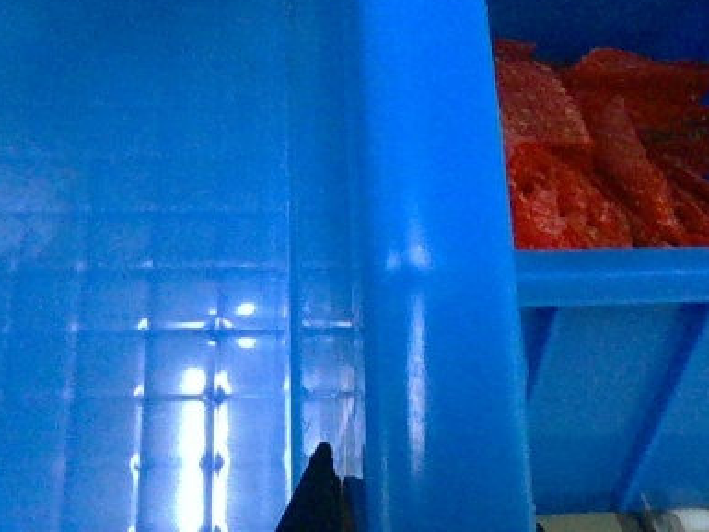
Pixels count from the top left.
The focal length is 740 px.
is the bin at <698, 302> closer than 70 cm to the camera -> yes
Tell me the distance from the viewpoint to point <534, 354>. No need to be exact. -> Around 31 cm.
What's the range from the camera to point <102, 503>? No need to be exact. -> Its depth is about 21 cm.
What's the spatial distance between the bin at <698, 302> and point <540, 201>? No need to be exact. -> Close to 17 cm.
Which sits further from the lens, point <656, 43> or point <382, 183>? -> point <656, 43>
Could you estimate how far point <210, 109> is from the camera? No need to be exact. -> That's 26 cm.
